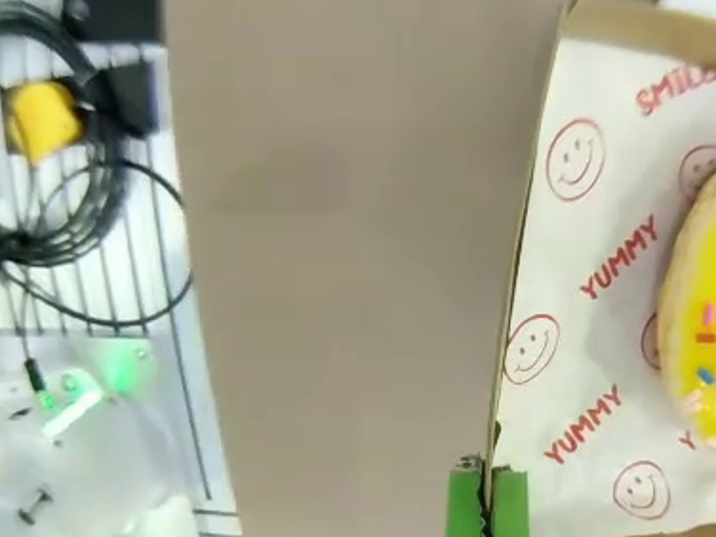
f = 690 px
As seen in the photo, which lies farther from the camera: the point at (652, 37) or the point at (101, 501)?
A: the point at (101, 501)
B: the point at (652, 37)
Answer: A: the point at (101, 501)
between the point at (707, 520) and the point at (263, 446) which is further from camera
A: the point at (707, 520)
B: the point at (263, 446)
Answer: B: the point at (263, 446)
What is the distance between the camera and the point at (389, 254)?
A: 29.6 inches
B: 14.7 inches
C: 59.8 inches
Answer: B: 14.7 inches
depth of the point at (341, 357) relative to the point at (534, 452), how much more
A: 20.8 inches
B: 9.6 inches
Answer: B: 9.6 inches
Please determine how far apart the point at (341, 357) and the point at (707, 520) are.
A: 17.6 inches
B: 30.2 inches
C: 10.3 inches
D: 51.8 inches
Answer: C: 10.3 inches
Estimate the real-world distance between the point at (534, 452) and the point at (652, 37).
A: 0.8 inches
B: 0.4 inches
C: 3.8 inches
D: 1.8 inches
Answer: C: 3.8 inches
